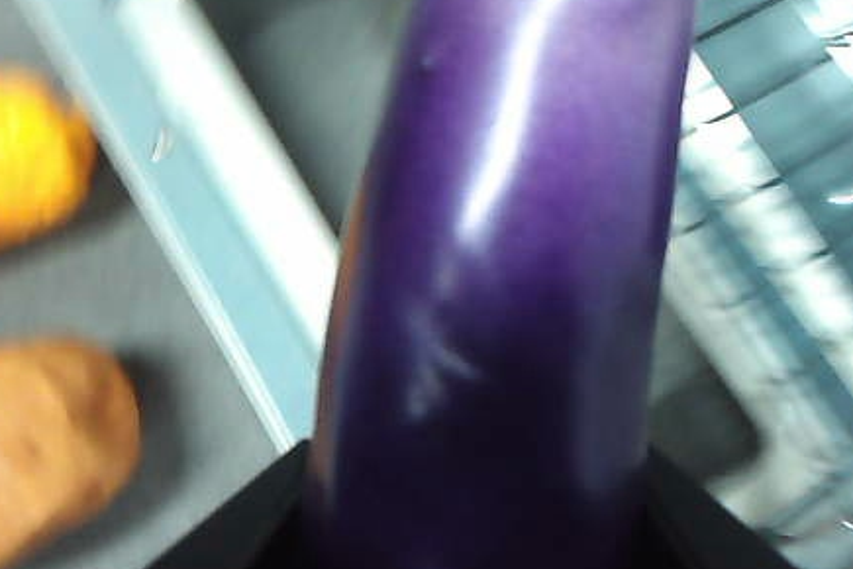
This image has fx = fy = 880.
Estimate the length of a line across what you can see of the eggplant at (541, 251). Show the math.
Physical span ~ 3.1 cm
Endpoints: (352, 228), (661, 267)
Span in pixels = sqrt((661 - 352)**2 + (267 - 228)**2) = 311 px
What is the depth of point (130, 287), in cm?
28.6
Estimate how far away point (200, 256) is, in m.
0.288
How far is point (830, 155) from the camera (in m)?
0.283
